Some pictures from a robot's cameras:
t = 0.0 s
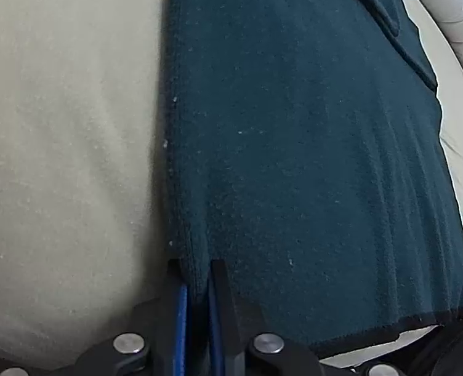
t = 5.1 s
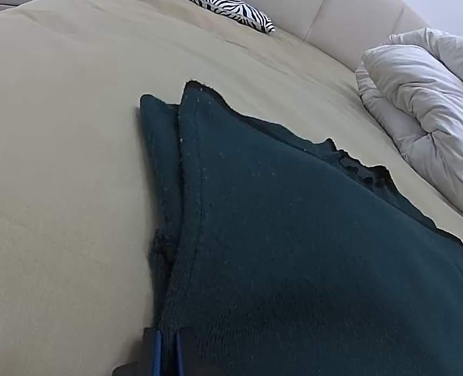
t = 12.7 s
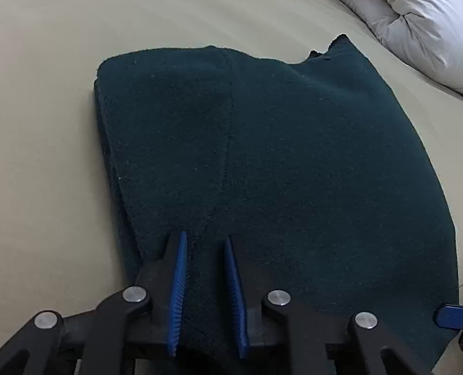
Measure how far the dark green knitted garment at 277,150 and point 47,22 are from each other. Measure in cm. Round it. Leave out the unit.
22

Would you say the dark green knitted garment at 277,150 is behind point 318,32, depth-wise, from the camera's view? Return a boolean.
false

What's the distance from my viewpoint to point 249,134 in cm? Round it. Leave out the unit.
15

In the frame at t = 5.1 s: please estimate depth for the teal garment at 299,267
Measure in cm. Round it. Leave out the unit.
17

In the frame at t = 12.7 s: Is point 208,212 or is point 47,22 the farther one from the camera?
point 47,22

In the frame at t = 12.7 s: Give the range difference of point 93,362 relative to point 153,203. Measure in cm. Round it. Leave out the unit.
-7

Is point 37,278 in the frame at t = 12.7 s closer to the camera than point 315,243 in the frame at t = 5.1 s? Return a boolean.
true

